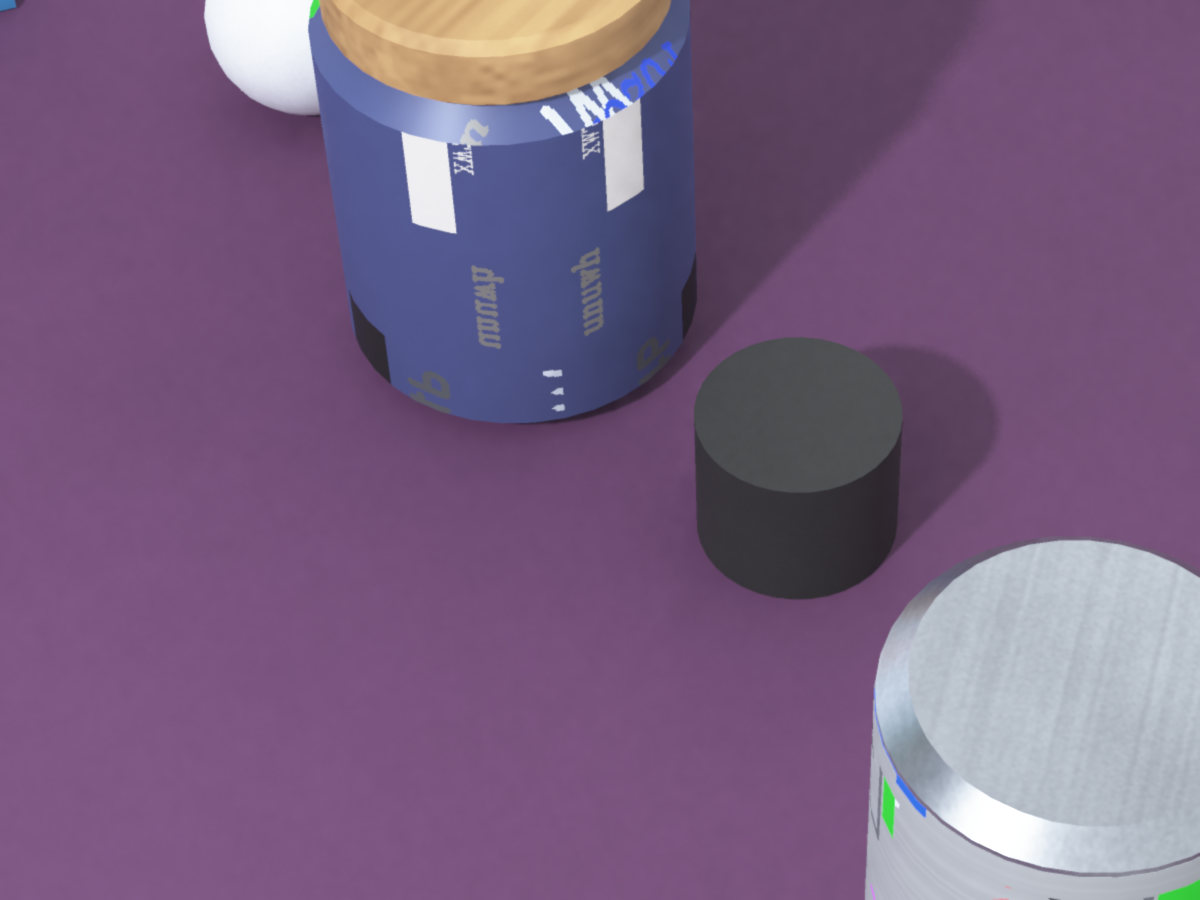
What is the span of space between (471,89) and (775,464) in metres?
0.086

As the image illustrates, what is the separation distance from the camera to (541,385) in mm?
580

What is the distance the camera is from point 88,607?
1.870 ft

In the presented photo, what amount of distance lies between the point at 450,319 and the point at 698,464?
0.179 ft

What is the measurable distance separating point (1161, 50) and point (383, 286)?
0.192 metres

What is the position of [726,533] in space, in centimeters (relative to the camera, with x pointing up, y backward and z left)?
(-1.5, -55.8, -2.3)

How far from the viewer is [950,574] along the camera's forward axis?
39.9 cm

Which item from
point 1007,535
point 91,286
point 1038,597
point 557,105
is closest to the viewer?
point 1038,597

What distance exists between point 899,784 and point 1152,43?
31.8 cm

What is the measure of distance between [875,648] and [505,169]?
110 millimetres

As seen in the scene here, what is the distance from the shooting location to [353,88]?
541mm

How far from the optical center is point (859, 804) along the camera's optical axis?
1.751 feet

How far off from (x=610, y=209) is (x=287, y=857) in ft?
0.425

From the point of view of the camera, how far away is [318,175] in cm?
64.4

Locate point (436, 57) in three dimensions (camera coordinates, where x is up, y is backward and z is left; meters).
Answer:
(0.067, -0.523, 0.028)

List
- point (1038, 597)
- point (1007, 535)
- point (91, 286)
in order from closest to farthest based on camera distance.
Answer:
1. point (1038, 597)
2. point (1007, 535)
3. point (91, 286)

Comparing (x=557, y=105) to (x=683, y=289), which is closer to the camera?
(x=557, y=105)

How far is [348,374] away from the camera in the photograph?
23.87 inches

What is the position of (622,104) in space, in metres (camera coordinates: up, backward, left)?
(0.061, -0.537, -0.004)

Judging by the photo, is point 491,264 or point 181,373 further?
point 181,373

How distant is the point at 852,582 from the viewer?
56.4cm

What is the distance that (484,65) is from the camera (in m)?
0.522

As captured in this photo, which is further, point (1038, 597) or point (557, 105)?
point (557, 105)
